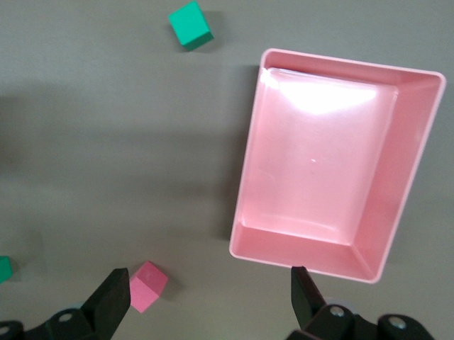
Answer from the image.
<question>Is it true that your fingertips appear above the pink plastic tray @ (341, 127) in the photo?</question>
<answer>no</answer>
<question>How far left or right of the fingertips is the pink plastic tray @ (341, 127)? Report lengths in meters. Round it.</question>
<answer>right 0.21 m</answer>
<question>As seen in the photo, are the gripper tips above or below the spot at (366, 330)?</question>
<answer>above</answer>
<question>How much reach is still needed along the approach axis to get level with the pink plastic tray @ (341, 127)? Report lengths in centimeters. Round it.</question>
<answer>32 cm</answer>
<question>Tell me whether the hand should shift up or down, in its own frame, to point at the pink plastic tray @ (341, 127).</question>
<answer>up</answer>
